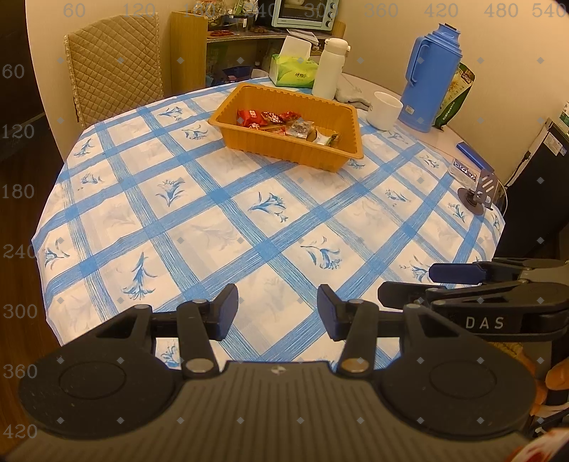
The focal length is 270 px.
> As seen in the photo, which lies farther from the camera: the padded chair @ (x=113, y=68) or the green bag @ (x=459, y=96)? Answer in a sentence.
Of the padded chair @ (x=113, y=68) and the green bag @ (x=459, y=96), the one farther from the camera is the padded chair.
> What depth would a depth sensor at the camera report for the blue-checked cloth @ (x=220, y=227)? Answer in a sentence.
Seen from the camera, the blue-checked cloth @ (x=220, y=227) lies at a depth of 37.4 cm.
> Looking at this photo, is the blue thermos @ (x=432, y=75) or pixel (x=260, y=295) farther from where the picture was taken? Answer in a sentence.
For the blue thermos @ (x=432, y=75) versus pixel (x=260, y=295), the deeper object is the blue thermos @ (x=432, y=75).
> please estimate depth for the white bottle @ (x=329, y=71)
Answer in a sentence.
The z-distance from the camera to the white bottle @ (x=329, y=71) is 63.4 cm.
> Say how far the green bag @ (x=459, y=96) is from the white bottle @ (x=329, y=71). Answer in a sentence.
The green bag @ (x=459, y=96) and the white bottle @ (x=329, y=71) sit about 44.7 cm from each other.
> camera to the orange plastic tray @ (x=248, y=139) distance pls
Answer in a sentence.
The camera sees the orange plastic tray @ (x=248, y=139) at a depth of 45.3 cm.
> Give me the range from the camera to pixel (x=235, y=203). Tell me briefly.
The depth of pixel (x=235, y=203) is 40.6 cm.
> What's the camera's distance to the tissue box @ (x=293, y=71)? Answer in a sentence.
The distance from the camera to the tissue box @ (x=293, y=71) is 68.6 cm.
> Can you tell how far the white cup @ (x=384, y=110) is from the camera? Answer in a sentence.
From the lens, the white cup @ (x=384, y=110) is about 59.2 cm away.
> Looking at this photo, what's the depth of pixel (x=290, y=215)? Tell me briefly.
The distance between the lens and pixel (x=290, y=215) is 40.6 cm.
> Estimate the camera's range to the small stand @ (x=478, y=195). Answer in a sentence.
Looking through the camera, the small stand @ (x=478, y=195) is about 47.5 cm away.
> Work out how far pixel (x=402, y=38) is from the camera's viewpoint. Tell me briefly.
Measured from the camera, pixel (x=402, y=38) is 103.4 cm away.
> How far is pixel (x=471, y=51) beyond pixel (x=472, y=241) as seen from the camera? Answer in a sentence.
The difference in camera distance, pixel (x=471, y=51) minus pixel (x=472, y=241), is 34.4 cm.
